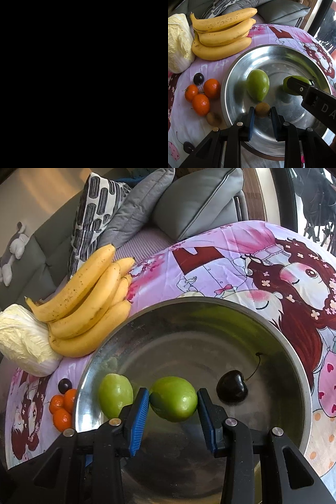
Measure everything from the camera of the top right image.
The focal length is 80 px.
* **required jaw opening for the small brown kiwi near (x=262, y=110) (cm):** 2.4
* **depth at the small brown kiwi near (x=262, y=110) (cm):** 11.5
